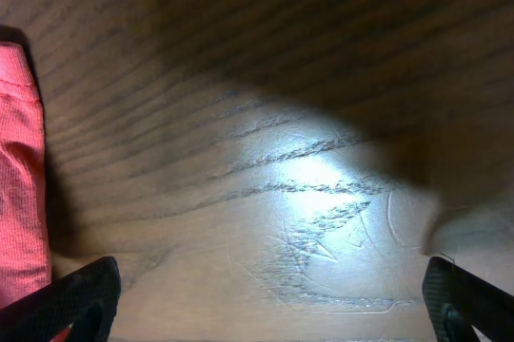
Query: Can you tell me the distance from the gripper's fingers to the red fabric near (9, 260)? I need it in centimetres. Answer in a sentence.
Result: The distance from the fingertips to the red fabric is 10.1 centimetres.
